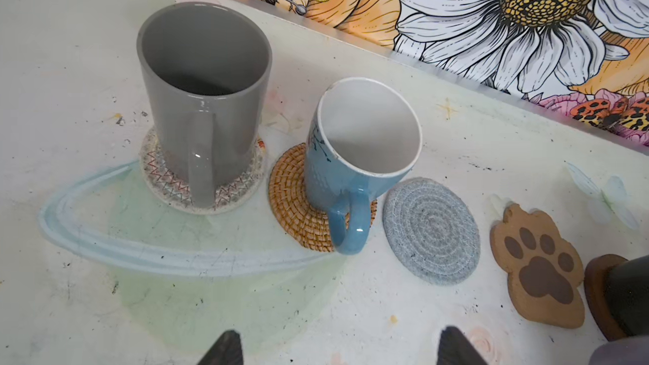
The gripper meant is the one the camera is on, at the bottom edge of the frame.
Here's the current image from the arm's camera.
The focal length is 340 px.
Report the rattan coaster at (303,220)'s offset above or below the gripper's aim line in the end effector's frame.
Move the gripper 97 mm down.
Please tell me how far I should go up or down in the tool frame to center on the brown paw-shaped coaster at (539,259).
It's 172 mm down.
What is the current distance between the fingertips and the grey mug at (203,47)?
I'd put it at 224 mm.
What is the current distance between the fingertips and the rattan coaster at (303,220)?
I'd put it at 216 mm.
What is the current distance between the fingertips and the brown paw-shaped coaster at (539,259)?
I'd put it at 356 mm.
